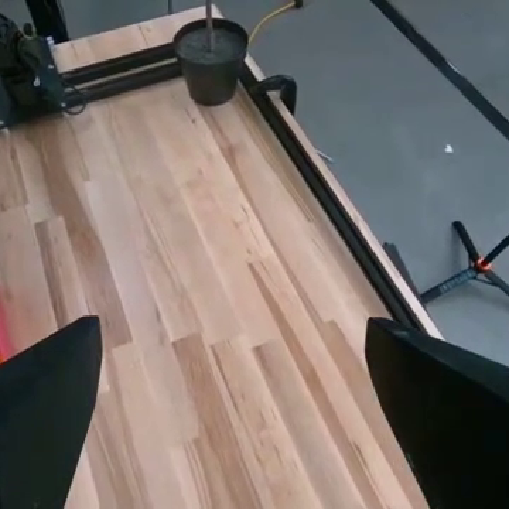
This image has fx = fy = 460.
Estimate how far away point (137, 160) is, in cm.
73.9
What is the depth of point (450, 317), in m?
1.48
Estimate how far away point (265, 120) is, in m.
0.77
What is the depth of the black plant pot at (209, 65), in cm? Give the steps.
Physical size ≈ 9.8 cm
Edges: (180, 62), (242, 62)
Apparent size = 242 - 180 = 62 px
Depth = focal length * physical size / apparent size = 460 * 9.8 / 62 = 72.7 cm
